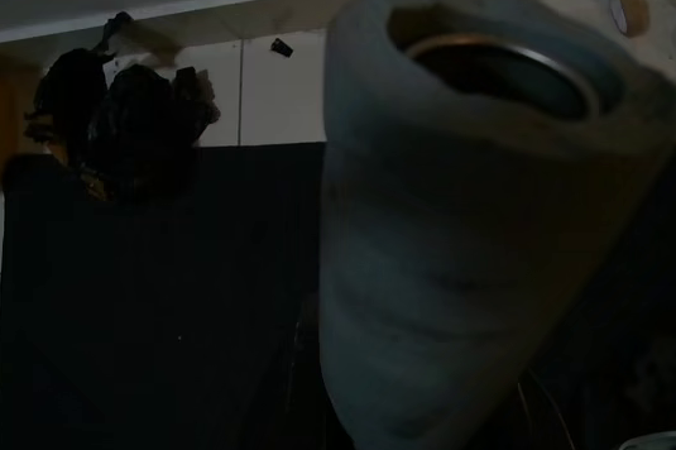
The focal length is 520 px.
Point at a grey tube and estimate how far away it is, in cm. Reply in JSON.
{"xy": [475, 209], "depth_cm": 4.6}
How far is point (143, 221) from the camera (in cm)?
82.5
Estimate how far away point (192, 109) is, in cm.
78.3
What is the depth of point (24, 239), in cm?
89.3
